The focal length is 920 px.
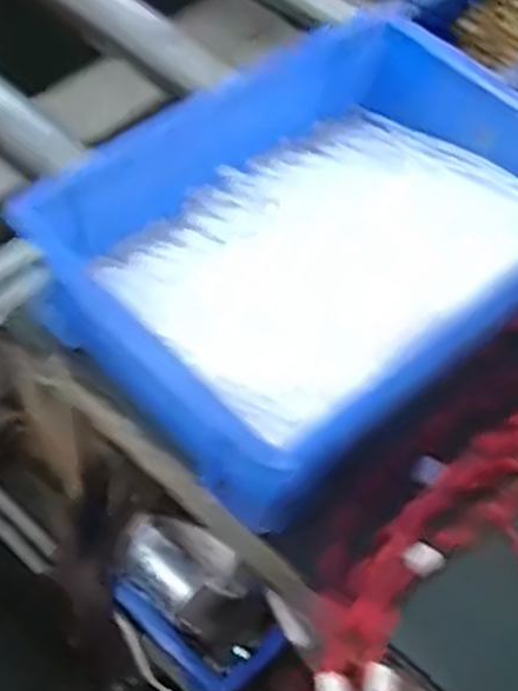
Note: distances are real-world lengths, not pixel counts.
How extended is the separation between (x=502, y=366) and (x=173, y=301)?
7.78 inches

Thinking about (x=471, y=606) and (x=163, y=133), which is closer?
(x=471, y=606)

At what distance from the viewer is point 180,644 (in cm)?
76.5

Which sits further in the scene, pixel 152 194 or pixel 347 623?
pixel 152 194

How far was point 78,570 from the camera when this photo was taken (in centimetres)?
118.9

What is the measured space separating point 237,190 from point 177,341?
116mm

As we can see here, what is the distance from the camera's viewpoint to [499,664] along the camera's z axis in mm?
462

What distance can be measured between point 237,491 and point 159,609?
1.069 ft

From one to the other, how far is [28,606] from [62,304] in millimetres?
770

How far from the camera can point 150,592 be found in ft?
2.494

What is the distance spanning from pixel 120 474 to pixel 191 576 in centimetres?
10.9

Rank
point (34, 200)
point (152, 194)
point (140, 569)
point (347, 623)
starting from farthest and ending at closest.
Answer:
point (140, 569) → point (152, 194) → point (34, 200) → point (347, 623)

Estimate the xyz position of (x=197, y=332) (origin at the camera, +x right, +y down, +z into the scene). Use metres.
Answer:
(-0.035, -0.007, 0.511)

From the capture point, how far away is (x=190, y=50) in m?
0.847

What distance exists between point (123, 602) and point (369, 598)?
0.363m

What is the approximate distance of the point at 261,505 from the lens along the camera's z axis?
18.49 inches

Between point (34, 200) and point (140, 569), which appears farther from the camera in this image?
point (140, 569)

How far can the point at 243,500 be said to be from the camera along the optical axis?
47.7cm

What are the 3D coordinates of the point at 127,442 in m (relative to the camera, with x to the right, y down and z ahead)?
(-0.075, 0.055, 0.519)

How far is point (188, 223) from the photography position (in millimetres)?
553

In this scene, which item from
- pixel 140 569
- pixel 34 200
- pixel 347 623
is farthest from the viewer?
pixel 140 569

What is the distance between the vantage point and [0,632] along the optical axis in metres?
1.169

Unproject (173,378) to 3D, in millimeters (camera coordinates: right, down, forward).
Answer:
(-44, 17, 473)
